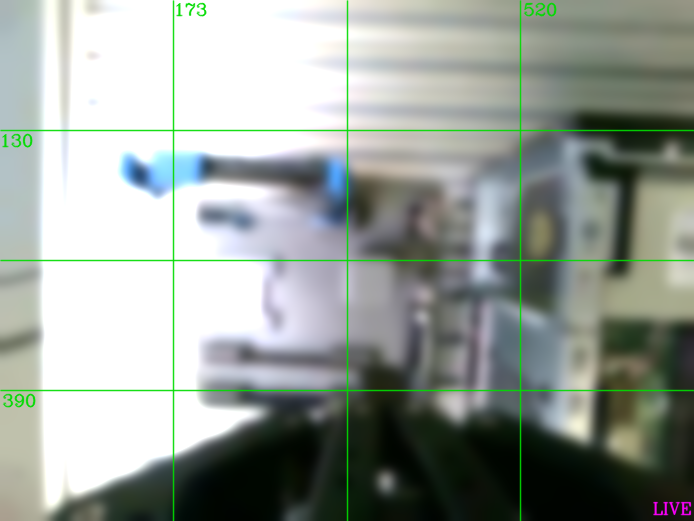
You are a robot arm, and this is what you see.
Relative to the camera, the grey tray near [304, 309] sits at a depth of 371 mm.
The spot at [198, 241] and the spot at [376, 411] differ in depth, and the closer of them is the spot at [376, 411].
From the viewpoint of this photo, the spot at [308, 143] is 372 mm away.
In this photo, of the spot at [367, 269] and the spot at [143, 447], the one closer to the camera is the spot at [367, 269].
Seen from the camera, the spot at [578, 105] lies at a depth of 369 mm.
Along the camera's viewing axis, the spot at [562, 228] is 241 mm out.
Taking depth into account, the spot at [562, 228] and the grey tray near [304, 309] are 213 mm apart.
